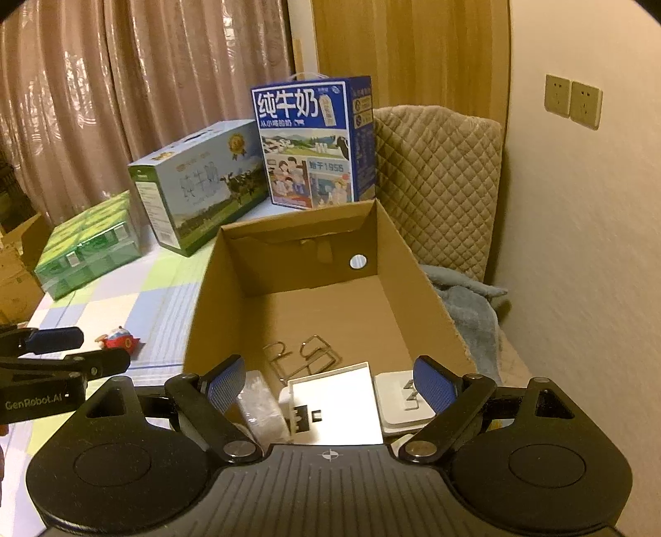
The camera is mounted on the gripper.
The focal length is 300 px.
Question: Please estimate how far point (218, 44) lies from point (366, 153). Report lengths in metres. Digits only.
Answer: 1.101

Question: Which is the far one, point (208, 84) or point (316, 424)?
Answer: point (208, 84)

Question: Depth-wise, which is further back, point (301, 157) or point (218, 44)?
Answer: point (218, 44)

Question: In the actual world, point (588, 281) is how far from point (208, 84)? Report lengths in metres. Digits only.
Answer: 1.584

Question: Which has the lower depth value, point (250, 212) or point (366, 153)?
Answer: point (366, 153)

Question: How far from the camera would you say point (588, 281) is? Report lengths in metres. Digits only.
Answer: 0.508

